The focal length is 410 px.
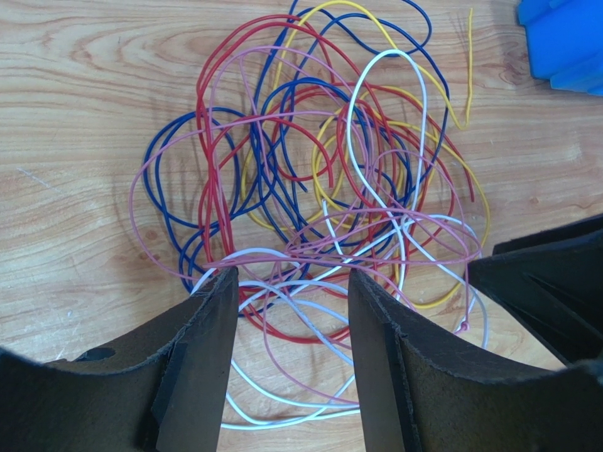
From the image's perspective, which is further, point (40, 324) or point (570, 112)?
point (570, 112)

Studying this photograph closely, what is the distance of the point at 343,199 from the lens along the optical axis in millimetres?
247

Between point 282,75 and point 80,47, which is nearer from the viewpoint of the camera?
point 80,47

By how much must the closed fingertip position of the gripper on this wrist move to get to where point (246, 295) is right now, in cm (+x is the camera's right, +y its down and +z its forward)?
(-2.6, 1.6, 6.6)

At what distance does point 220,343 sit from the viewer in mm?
109

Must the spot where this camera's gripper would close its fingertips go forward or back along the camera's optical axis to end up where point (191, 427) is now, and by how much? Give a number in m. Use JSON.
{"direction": "back", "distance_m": 0.068}

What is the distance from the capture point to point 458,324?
27.5 centimetres

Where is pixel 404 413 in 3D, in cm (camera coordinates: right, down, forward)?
(1.8, 3.3, 7.2)

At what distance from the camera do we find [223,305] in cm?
11.3

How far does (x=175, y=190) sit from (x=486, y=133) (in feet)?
0.737

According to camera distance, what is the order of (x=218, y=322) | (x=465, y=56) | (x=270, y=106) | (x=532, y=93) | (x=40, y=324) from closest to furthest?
(x=218, y=322) < (x=40, y=324) < (x=270, y=106) < (x=465, y=56) < (x=532, y=93)

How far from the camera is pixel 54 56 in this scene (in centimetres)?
19.0

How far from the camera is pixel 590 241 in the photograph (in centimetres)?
17.5

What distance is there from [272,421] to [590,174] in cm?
32.4

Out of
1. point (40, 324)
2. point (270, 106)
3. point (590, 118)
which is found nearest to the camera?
point (40, 324)

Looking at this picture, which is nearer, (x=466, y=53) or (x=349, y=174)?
(x=349, y=174)

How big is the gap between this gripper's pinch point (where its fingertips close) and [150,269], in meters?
0.088

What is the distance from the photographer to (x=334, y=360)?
0.236 meters

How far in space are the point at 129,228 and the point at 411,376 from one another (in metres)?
0.166

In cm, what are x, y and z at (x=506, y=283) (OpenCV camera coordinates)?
(10.9, 3.1, 21.8)

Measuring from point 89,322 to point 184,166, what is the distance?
0.290 feet

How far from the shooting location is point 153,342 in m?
0.080

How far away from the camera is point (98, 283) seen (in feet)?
0.623

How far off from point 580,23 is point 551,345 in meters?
0.224

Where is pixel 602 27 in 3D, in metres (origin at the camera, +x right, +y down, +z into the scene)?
(0.197, -0.130, 0.269)

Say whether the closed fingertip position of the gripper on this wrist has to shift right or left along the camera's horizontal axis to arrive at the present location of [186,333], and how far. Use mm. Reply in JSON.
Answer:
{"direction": "left", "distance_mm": 21}

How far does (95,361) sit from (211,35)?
0.202 metres
